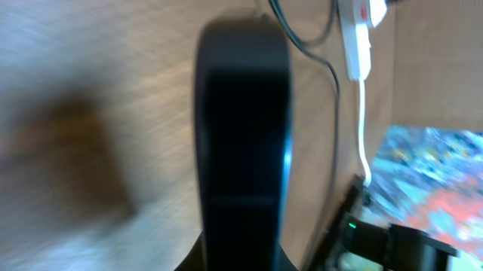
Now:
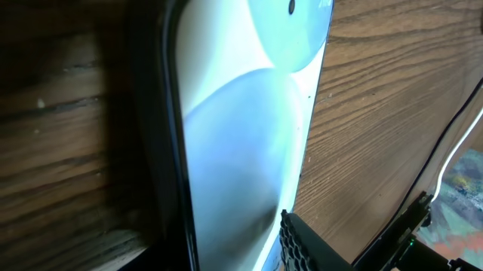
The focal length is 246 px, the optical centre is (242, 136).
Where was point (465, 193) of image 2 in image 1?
[406, 164]
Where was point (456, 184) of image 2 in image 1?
[396, 158]
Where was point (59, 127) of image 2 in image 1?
out of view
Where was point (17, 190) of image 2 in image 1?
out of view
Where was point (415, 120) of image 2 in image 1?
hidden
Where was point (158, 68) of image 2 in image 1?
out of view
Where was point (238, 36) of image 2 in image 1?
out of view
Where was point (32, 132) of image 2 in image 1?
out of view
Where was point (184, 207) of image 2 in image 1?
moved
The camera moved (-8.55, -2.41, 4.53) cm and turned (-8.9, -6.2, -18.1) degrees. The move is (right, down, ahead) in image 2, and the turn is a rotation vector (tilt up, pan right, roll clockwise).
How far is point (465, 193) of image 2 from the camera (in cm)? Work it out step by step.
Same point in image 1: (406, 164)
Lens distortion: small
Corrected for the turn = (406, 164) rotated by (8.9, 6.2, 18.1) degrees = (430, 184)
Parallax in x = 430 - 465 = -35 px
Pixels from centre = 430 - 242 = 188 px
Depth = (focal length * move right - pixels from centre * move ahead) / parallax = (246 * (-8.55) - 188 * 4.53) / (-35) = (-2103.3 - 851.64) / (-35) = -2954.94 / (-35) = 84.4 cm
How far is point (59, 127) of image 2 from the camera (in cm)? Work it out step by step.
Same point in image 1: out of view, so can't triangulate
Depth by eye ~ 5.6 cm
